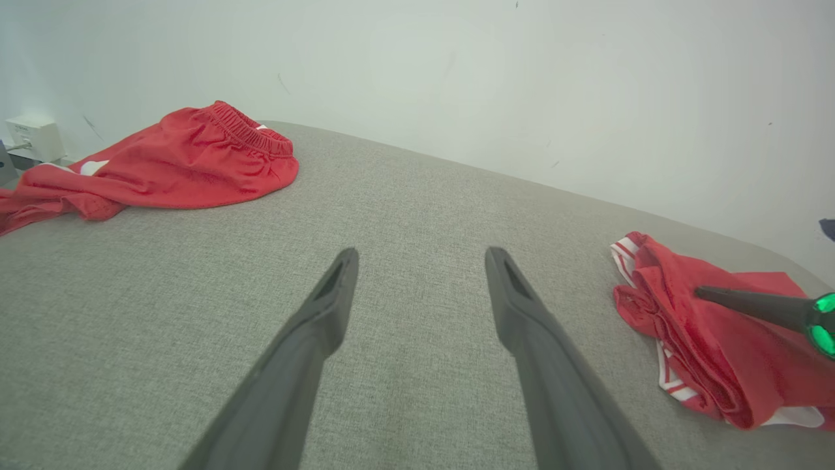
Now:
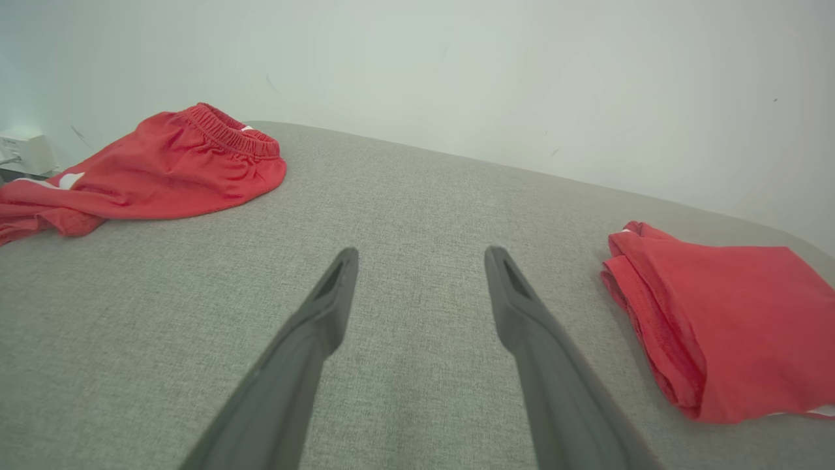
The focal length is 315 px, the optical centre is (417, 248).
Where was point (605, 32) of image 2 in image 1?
[607, 53]
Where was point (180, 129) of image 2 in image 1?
[202, 125]
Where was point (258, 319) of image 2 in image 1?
[270, 305]
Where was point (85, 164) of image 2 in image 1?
[107, 153]
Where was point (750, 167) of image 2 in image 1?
[744, 188]
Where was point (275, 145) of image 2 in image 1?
[289, 144]
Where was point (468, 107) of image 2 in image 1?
[473, 117]
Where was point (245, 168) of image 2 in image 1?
[261, 165]
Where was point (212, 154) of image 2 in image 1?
[231, 150]
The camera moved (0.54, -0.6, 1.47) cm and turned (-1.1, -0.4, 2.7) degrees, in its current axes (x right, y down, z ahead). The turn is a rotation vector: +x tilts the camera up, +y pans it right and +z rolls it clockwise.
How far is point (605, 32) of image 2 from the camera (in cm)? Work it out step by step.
Same point in image 1: (607, 53)
Lens distortion: small
Corrected for the turn = (607, 53) rotated by (1.1, 0.4, -2.7) degrees = (603, 35)
Disparity in y = 35 − 32 = 3 px, too small to triangulate
Depth by eye ≈ 52.1 cm
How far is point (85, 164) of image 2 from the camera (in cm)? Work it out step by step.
Same point in image 1: (107, 153)
Lens distortion: too large to triangulate
Depth by eye ≈ 29.6 cm
